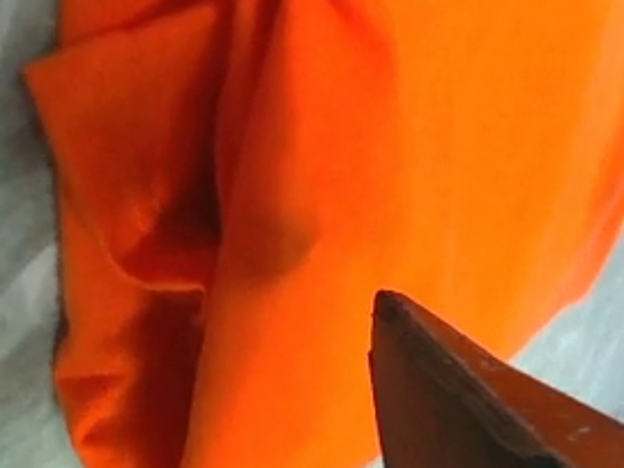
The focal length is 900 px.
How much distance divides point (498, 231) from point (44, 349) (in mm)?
112

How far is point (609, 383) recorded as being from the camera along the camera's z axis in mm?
627

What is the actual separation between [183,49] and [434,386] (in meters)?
0.07

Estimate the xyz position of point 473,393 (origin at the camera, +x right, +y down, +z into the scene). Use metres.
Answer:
(0.017, 0.017, 0.103)

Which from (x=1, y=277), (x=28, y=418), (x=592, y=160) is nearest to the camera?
(x=1, y=277)

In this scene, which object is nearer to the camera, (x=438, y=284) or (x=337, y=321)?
(x=337, y=321)

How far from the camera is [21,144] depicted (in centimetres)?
15.6

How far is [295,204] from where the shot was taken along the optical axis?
0.16 metres

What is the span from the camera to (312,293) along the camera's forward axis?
0.557 ft

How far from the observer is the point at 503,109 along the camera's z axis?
0.666 feet

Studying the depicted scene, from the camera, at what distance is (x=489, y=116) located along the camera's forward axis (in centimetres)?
19.9

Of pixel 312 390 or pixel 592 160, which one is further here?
pixel 592 160

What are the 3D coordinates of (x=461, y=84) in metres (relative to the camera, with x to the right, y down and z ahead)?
(0.029, -0.030, 0.183)

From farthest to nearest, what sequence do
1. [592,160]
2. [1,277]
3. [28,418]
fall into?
[592,160], [28,418], [1,277]

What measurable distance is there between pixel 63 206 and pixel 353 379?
71 mm

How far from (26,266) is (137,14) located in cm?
5.5

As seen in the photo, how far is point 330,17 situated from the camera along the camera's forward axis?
5.75 inches

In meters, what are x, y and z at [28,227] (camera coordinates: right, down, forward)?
(-0.054, -0.001, 0.166)

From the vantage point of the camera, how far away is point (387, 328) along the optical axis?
14.1 cm

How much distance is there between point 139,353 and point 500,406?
10.5cm

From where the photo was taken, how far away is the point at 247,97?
156 mm

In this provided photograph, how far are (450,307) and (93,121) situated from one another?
0.10 m

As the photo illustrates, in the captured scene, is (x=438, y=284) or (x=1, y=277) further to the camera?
(x=438, y=284)
